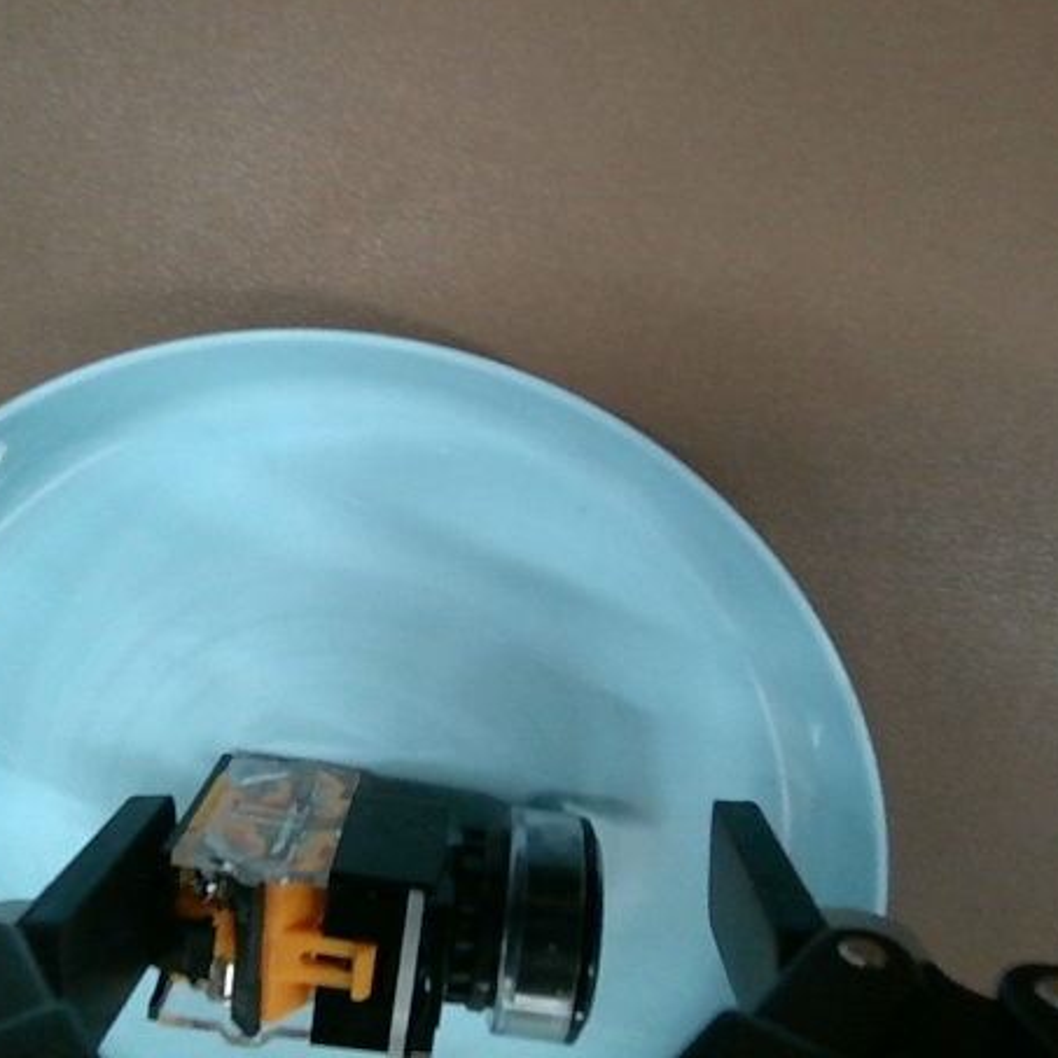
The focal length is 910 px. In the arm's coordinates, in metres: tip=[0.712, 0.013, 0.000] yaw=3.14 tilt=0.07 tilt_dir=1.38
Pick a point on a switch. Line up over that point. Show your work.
Switch: at (377, 898)
Spot straight below the gripper: (443, 849)
Gap right in the image ~ -0.007 m
Gap up in the image ~ 0.011 m (as if seen from straight overhead; perspective puts the point's pixel below the landing spot)
Image right, in the arm's axes = (cos(yaw), sin(yaw)) = (cos(3.14), sin(3.14)) = (-1.000, 0.002)
Image up, in the arm's axes = (-sin(yaw), cos(yaw)) = (-0.002, -1.000)
Move = gap right * image right + gap up * image up = -0.007 * (-1.000, 0.002) + 0.011 * (-0.002, -1.000) = (0.007, -0.011) m
Goal = tip + move = (0.712, 0.013) + (0.007, -0.011) = (0.719, 0.002) m
Distance to move = sqrt(0.007**2 + (-0.011)**2) = 0.013 m
Lined up already (within 0.02 m)? 0.013 < 0.02, so yes
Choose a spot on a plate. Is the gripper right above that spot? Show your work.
Plate: at (332, 521)
Spot straight below the gripper: (443, 849)
Gap right in the image ~ -0.017 m
Gap up in the image ~ 0.062 m
Image right, in the arm's axes = (cos(yaw), sin(yaw)) = (cos(3.14), sin(3.14)) = (-1.000, 0.002)
Image up, in the arm's axes = (-sin(yaw), cos(yaw)) = (-0.002, -1.000)
Move = gap right * image right + gap up * image up = -0.017 * (-1.000, 0.002) + 0.062 * (-0.002, -1.000) = (0.017, -0.062) m
Goal = tip + move = (0.712, 0.013) + (0.017, -0.062) = (0.729, -0.049) m
Distance to move = sqrt(0.017**2 + (-0.062)**2) = 0.064 m
Lined up (within 0.02 m)? 0.064 >= 0.02, so no
